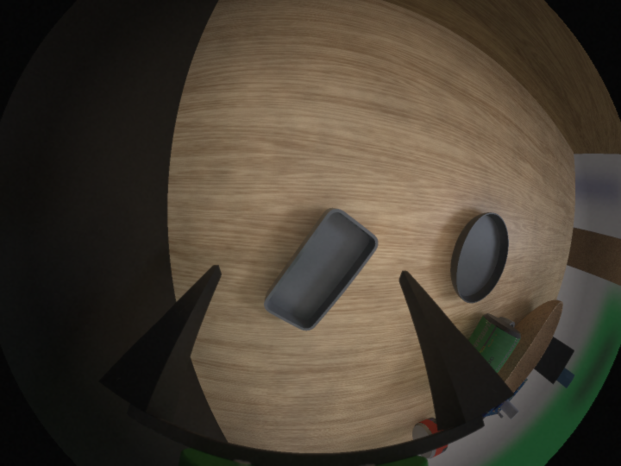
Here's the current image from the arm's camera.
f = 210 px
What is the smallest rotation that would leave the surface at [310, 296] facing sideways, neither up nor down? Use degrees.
~90 deg
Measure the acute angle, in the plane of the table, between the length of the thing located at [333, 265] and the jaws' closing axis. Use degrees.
~56 deg
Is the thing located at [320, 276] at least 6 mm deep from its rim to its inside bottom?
yes
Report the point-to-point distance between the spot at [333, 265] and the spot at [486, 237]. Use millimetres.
~171 mm
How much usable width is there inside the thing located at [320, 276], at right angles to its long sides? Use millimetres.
~39 mm
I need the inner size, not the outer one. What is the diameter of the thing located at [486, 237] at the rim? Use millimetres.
~94 mm
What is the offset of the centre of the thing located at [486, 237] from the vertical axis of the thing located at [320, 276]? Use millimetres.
~173 mm
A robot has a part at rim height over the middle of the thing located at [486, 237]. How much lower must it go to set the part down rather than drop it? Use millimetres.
~11 mm
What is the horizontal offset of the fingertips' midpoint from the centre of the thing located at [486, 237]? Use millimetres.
~183 mm
